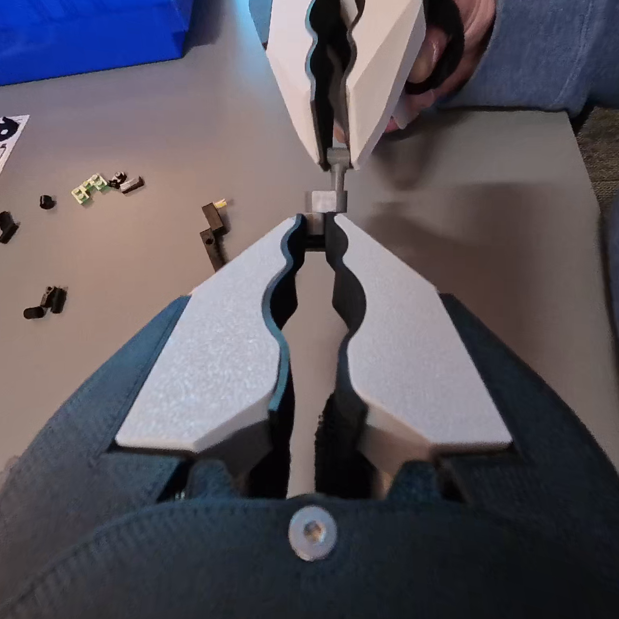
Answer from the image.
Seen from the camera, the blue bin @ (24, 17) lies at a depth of 285 millimetres.
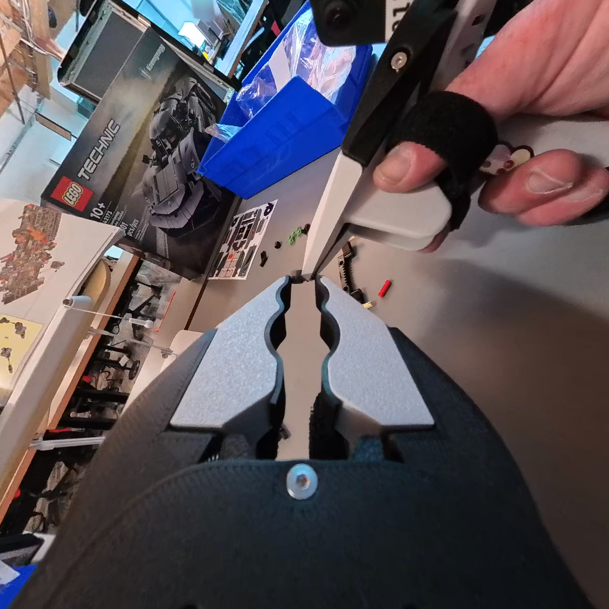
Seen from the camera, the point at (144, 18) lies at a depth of 612 millimetres.
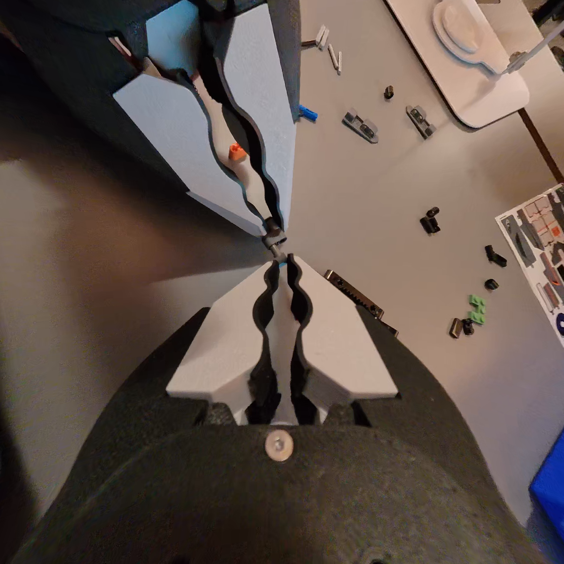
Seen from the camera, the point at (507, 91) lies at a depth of 302 millimetres.
